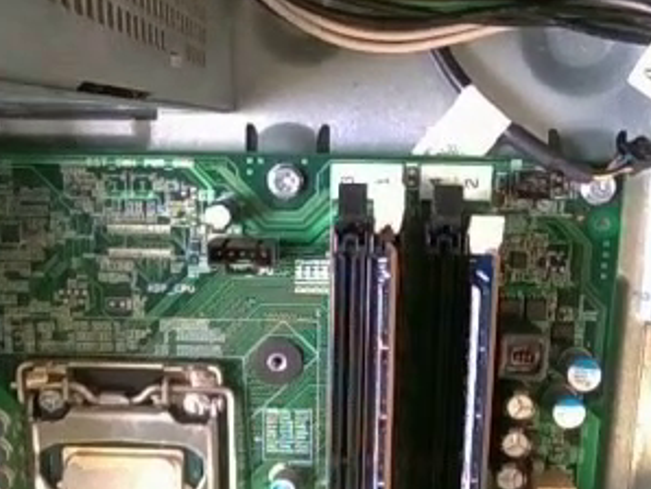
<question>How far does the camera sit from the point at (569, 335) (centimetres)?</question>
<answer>20.6 cm</answer>
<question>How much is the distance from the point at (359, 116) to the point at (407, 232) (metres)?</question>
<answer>0.033 m</answer>
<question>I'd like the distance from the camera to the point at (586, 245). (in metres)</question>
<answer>0.205 m</answer>
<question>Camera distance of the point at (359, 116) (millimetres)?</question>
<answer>210 mm</answer>
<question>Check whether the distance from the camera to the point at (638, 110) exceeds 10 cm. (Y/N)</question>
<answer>Y</answer>
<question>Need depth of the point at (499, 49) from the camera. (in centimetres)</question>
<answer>20.8 cm</answer>
